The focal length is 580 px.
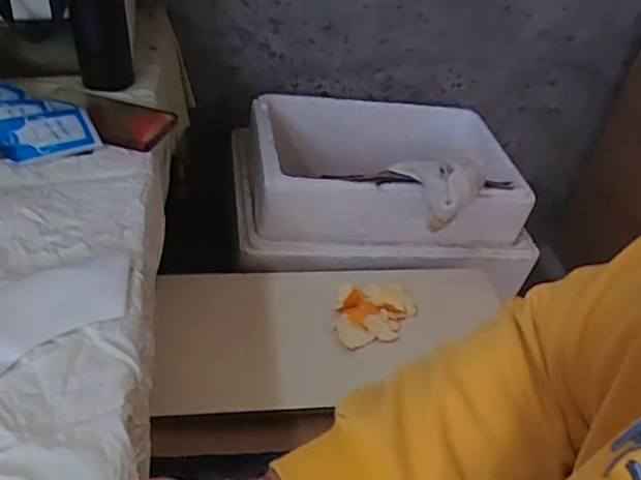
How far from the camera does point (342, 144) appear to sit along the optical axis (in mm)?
1091

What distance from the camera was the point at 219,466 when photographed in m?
0.651

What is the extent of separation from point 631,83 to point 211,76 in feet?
2.493

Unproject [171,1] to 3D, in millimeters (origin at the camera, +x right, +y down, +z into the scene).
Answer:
(-226, -361, 885)

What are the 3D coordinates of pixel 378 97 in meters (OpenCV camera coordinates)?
(0.107, -0.260, 1.068)

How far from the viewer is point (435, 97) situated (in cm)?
110.2

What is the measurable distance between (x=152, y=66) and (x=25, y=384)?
48.1 cm

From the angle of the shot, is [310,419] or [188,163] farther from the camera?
[188,163]

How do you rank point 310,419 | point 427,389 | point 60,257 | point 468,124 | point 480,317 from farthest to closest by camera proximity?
point 468,124, point 480,317, point 310,419, point 60,257, point 427,389

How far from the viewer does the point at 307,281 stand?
0.829 m

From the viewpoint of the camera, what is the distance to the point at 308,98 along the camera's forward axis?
1.012 m

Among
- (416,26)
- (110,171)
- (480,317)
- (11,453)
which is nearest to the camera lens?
(11,453)

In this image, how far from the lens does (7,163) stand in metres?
0.577

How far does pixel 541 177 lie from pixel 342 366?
2.419 feet

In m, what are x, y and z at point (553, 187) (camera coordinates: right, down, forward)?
(0.500, -0.112, 1.252)

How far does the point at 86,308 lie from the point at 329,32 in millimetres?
671

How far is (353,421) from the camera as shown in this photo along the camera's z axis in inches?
13.03

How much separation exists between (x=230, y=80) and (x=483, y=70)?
0.455 meters

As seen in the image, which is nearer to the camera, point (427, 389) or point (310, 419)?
point (427, 389)

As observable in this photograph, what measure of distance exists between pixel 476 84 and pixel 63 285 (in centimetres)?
84.9

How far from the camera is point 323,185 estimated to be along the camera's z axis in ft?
2.684

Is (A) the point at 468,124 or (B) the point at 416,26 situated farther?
(A) the point at 468,124

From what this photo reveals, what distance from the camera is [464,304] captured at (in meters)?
0.828
